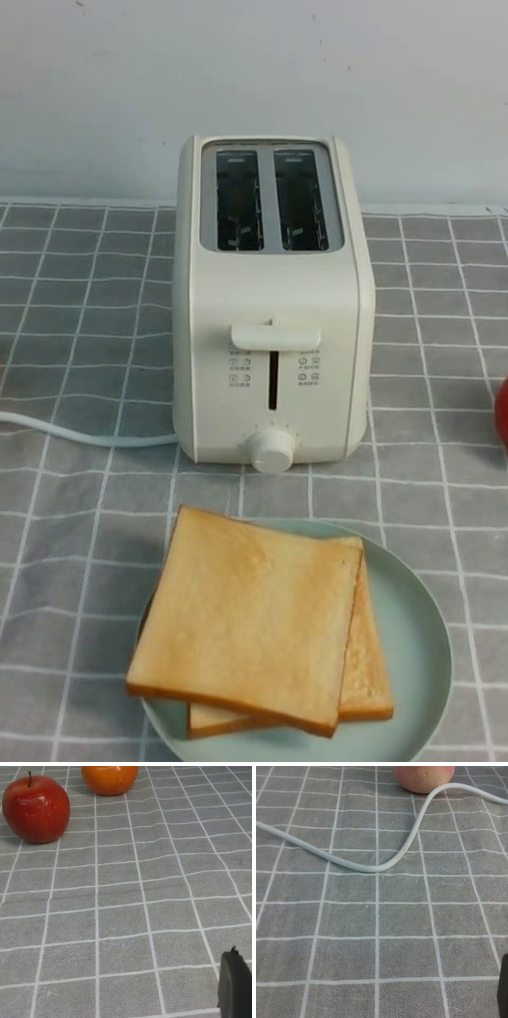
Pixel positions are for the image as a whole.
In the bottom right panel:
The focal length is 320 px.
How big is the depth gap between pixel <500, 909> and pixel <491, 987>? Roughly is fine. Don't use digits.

six centimetres

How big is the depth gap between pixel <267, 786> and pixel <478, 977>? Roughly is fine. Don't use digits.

seventeen centimetres

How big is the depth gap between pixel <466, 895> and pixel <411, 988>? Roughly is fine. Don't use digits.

seven centimetres

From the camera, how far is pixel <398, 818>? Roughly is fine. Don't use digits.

thirty-eight centimetres

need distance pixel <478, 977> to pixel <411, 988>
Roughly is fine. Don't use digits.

five centimetres

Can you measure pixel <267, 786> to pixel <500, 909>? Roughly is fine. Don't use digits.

thirty-one centimetres

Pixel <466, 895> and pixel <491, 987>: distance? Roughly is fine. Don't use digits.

ten centimetres

